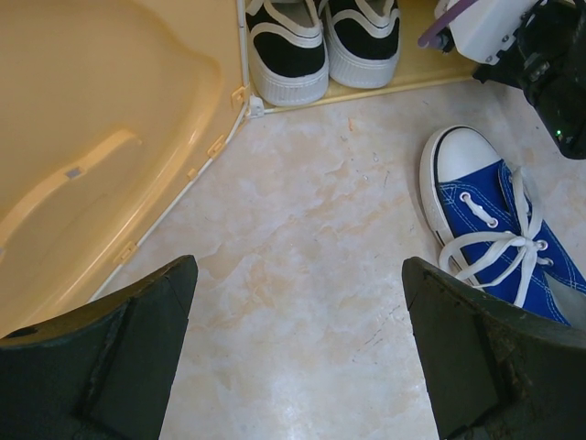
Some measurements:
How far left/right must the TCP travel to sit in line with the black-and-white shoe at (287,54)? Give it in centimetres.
left by 1.2 cm

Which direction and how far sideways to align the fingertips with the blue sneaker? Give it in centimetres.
right by 16.8 cm

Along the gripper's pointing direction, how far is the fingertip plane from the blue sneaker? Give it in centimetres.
about 13.6 cm

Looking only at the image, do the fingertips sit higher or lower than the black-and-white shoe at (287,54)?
lower

